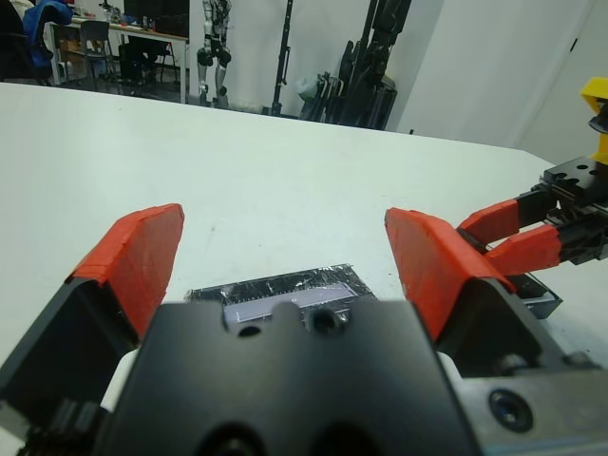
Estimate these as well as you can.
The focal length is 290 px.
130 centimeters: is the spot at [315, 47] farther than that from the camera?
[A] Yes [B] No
[A]
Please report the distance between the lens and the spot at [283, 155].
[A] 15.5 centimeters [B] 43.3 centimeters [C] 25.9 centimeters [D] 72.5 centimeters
[B]
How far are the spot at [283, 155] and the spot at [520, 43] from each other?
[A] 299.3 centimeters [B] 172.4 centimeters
[A]
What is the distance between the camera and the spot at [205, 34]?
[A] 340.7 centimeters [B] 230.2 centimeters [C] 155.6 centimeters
[B]
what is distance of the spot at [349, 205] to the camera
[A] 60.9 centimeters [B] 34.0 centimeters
[B]
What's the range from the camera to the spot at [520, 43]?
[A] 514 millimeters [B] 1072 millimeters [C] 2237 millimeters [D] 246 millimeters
[C]
